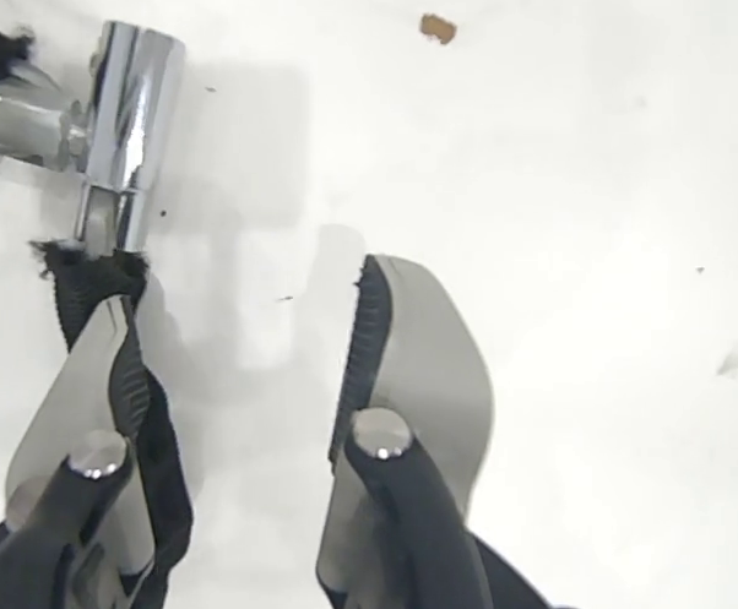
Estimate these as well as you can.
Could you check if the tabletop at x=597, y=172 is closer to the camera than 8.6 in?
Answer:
yes
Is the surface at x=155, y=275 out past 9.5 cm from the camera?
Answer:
yes
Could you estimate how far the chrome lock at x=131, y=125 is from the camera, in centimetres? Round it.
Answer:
12 cm
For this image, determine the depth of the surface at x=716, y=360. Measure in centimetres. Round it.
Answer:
20 cm
